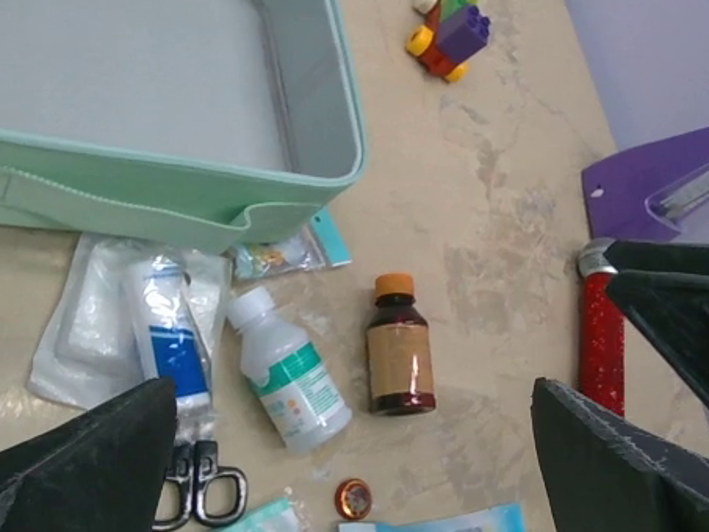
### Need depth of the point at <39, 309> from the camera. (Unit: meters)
0.331m.

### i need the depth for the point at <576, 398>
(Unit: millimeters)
120mm.

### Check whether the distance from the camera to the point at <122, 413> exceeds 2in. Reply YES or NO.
YES.

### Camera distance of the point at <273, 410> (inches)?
14.3in.

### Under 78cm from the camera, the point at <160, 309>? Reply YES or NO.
YES.

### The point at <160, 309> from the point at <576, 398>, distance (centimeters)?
25.2cm.

